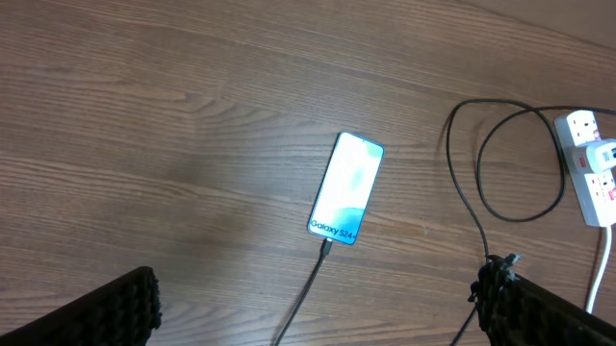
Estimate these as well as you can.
A tool is carried from the socket straight over to the phone. Does it head right or left in the picture?
=> Left
If one person said the socket is left of the phone and another said the phone is left of the socket, which claim would be right, the first claim or the second claim?
=> The second claim
